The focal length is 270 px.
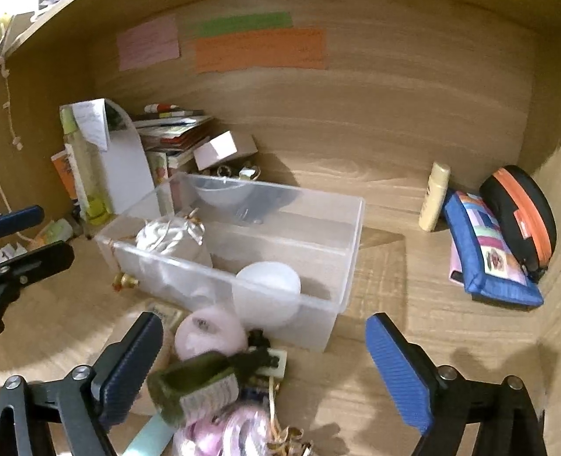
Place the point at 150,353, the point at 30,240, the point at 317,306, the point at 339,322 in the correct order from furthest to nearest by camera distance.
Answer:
the point at 30,240 > the point at 339,322 > the point at 317,306 > the point at 150,353

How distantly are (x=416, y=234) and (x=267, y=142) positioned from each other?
0.882ft

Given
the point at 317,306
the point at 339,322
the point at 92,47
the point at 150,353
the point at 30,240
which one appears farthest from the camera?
the point at 92,47

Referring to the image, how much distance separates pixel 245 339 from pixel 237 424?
0.258 feet

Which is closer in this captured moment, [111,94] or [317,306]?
[317,306]

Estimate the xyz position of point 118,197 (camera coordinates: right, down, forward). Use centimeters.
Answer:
(-27.9, -5.7, 40.7)

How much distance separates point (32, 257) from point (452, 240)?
464 mm

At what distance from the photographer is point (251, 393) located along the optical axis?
0.167 m

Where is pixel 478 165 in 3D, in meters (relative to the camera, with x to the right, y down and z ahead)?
(0.304, -0.099, 0.327)

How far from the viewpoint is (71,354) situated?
20.0 cm

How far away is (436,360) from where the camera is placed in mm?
202

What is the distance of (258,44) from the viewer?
13.07 inches

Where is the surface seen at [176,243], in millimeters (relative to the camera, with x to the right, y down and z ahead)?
(-100, 14, 247)

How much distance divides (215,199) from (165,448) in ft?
1.028

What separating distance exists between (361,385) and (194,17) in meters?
0.526

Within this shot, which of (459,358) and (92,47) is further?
(92,47)

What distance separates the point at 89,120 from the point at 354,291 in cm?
41.2

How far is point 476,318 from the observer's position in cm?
23.5

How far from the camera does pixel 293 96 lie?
0.367 meters

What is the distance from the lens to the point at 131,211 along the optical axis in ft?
0.936

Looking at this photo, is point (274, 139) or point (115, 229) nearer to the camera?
point (115, 229)

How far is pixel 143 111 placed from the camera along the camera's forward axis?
1.436ft

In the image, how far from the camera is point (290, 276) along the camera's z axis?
0.840ft
